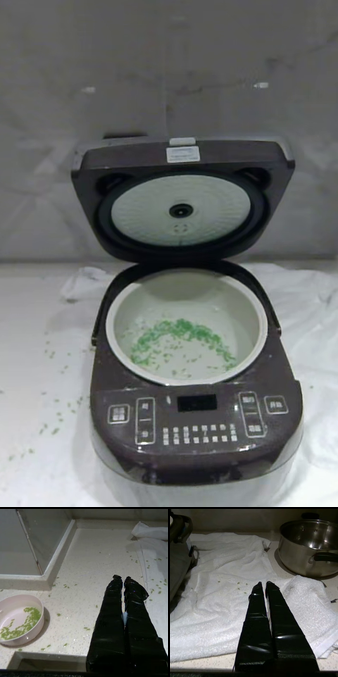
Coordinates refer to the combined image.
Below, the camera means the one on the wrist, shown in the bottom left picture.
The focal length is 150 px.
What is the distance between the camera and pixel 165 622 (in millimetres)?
334

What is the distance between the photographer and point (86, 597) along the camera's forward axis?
41.9 cm

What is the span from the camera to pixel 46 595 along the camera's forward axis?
1.447 feet

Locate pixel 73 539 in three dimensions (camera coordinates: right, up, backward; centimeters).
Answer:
(-3.8, 22.0, -65.0)

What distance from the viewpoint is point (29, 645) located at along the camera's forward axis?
0.344 metres

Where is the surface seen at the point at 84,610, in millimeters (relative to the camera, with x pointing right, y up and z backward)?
(5, -44, -390)

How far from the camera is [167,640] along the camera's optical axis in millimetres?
303

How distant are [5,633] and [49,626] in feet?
0.287

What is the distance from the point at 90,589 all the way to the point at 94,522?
1.324 ft

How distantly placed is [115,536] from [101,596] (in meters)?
0.348

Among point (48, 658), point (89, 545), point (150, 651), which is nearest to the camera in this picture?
point (150, 651)

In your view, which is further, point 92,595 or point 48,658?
point 92,595

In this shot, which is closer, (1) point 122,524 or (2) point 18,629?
(2) point 18,629

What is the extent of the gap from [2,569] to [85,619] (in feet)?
0.842

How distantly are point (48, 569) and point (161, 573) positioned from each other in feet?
1.123

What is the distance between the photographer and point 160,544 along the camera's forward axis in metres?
0.560

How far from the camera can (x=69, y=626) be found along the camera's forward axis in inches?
14.32

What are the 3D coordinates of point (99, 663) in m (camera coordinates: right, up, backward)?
(0.007, -0.031, -0.068)

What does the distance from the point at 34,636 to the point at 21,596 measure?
0.104m

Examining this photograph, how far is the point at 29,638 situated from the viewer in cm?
33.8

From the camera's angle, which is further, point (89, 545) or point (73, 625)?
point (89, 545)

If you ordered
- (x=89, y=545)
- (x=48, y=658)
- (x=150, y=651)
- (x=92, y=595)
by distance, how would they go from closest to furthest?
(x=150, y=651)
(x=48, y=658)
(x=92, y=595)
(x=89, y=545)

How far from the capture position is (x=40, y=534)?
41.9 cm
